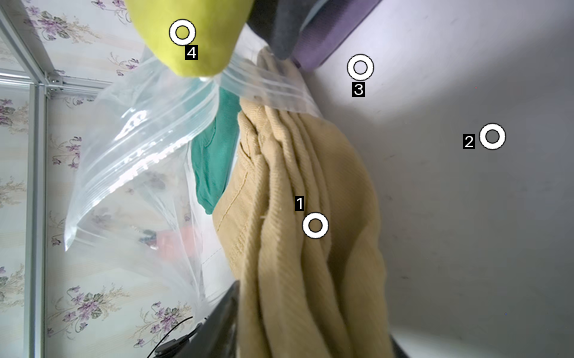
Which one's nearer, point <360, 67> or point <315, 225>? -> point <315, 225>
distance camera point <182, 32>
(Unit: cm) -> about 6.3 cm
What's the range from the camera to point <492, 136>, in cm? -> about 7.6 cm
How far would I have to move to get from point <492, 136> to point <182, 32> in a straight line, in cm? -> about 11.5 cm
